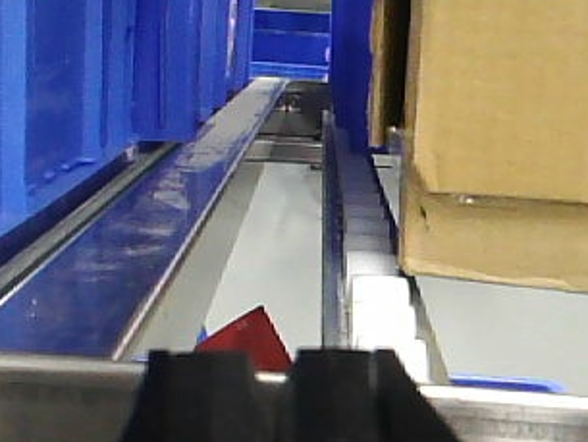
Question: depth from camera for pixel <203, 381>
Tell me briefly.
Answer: 10.9 centimeters, roughly.

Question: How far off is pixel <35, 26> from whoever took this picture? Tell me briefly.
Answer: 40.9 centimeters.

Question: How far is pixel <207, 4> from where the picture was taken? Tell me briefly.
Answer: That's 69.3 centimeters.

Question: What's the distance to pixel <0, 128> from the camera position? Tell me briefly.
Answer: I'd say 37.3 centimeters.

